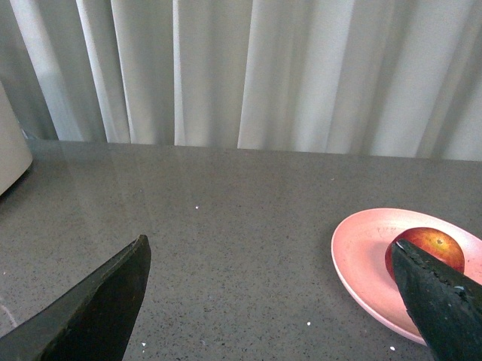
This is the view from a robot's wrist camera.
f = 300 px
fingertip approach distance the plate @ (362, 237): 275 mm
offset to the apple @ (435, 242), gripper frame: right 216 mm / down 159 mm / forward 185 mm
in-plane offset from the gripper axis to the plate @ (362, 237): right 177 mm / down 226 mm
